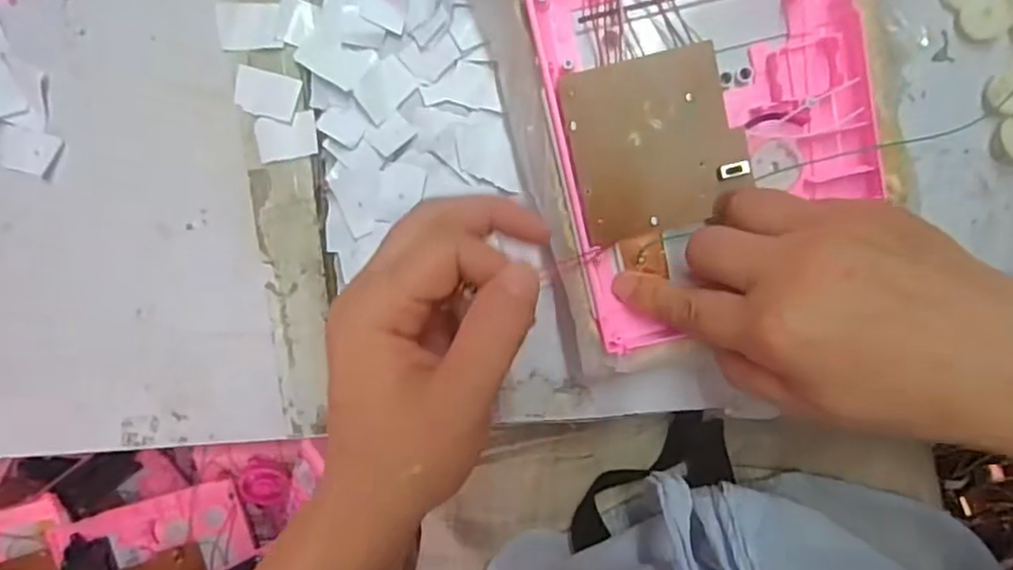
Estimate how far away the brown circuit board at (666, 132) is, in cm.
29.3
